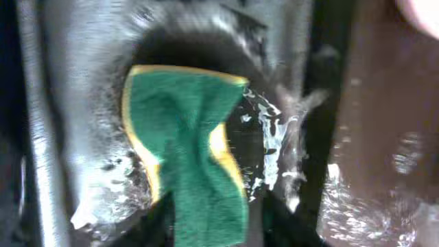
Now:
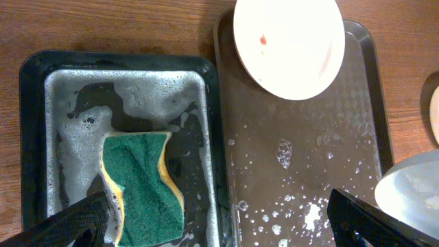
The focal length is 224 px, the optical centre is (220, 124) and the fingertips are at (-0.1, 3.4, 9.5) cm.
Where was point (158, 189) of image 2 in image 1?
[210, 170]
